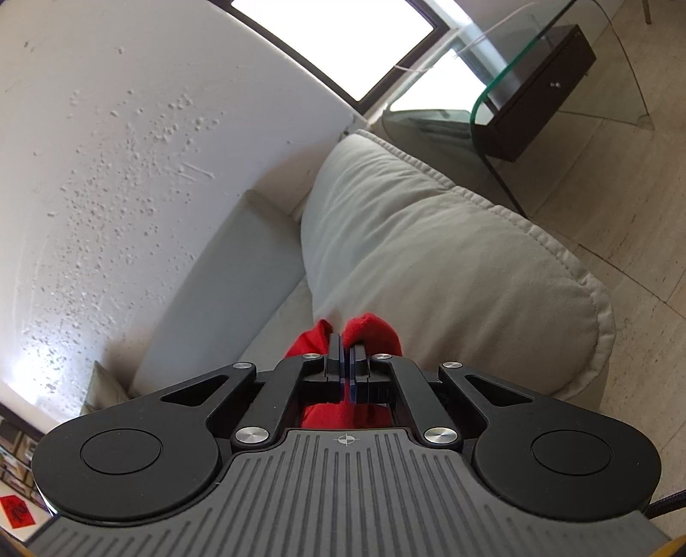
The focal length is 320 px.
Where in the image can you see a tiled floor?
(634, 223)

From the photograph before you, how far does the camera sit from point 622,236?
48.9 cm

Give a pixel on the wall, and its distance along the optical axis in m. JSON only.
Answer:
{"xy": [128, 150], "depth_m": 0.713}

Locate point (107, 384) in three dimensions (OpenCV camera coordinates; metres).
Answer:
(-0.955, 0.436, 0.926)

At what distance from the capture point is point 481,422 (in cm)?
6.5

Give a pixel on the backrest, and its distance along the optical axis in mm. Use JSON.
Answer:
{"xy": [240, 279], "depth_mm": 802}

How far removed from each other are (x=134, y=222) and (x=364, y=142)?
28.68 inches

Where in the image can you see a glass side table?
(506, 81)

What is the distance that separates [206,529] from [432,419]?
52 millimetres

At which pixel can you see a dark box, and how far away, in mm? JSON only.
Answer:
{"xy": [545, 89], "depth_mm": 433}

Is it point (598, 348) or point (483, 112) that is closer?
point (598, 348)

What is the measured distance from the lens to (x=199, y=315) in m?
0.846

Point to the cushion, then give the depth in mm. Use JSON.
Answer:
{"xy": [428, 266], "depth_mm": 277}

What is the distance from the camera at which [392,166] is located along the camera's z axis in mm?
488

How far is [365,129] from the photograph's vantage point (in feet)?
2.738

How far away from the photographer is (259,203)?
81.1 centimetres

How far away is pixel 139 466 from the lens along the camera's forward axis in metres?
0.042

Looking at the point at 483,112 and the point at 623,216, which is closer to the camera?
the point at 483,112

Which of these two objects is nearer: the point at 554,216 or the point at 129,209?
the point at 554,216

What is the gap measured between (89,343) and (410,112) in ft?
4.681

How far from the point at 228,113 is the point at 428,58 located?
63.6cm

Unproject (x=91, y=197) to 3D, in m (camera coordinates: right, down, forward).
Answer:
(-0.823, -0.237, 0.739)

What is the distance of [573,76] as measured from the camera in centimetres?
41.7
